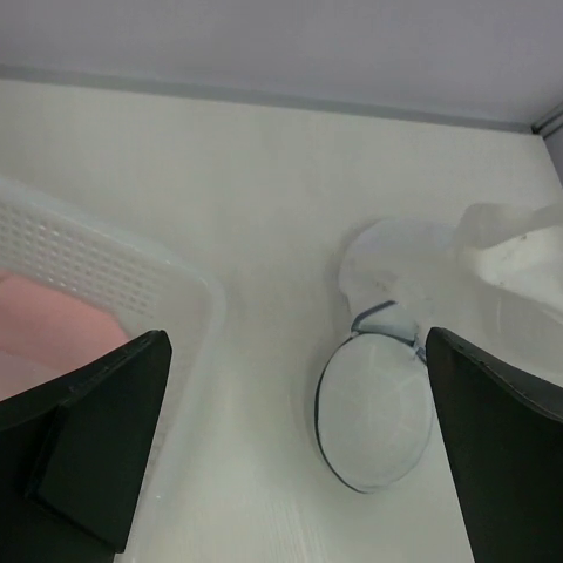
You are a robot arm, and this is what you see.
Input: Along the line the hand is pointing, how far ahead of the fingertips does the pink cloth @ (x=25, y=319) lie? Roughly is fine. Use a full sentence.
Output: Depth-wise, along the approach, the pink cloth @ (x=25, y=319) lies in front of the fingers by 144 millimetres.
